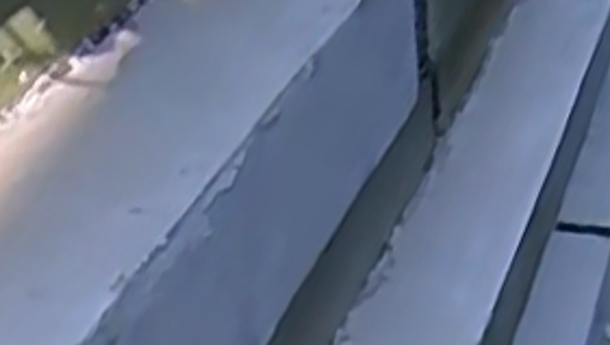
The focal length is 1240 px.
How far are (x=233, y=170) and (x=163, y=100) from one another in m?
0.050

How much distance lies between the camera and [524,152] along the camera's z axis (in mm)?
907

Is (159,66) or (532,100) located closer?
(159,66)

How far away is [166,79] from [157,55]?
0.019 m

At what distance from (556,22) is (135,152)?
0.751 metres

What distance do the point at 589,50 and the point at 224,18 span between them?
2.005 ft

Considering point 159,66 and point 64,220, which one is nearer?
point 64,220

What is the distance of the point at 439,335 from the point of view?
0.744m

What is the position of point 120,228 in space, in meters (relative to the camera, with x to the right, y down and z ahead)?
(-0.051, 0.015, 0.347)

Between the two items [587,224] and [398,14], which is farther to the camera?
[587,224]

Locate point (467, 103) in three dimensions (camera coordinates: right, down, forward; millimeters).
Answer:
(128, -55, 965)

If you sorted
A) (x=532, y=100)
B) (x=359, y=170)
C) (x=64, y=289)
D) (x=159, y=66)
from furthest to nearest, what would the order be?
(x=532, y=100)
(x=359, y=170)
(x=159, y=66)
(x=64, y=289)

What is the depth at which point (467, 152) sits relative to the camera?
90.7 cm

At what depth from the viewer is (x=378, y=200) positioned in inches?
32.57

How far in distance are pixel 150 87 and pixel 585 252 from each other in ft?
3.114

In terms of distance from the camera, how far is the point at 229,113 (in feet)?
1.305

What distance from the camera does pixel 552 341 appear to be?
122.2 centimetres

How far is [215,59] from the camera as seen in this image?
43.6 cm

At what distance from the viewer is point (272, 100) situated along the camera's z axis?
1.334 ft

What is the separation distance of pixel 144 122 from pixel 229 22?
7.9 cm

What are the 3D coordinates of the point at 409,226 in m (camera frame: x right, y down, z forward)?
(0.070, 0.036, 0.827)

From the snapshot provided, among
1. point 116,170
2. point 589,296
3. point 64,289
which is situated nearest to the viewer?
point 64,289

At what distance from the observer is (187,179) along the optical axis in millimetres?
365
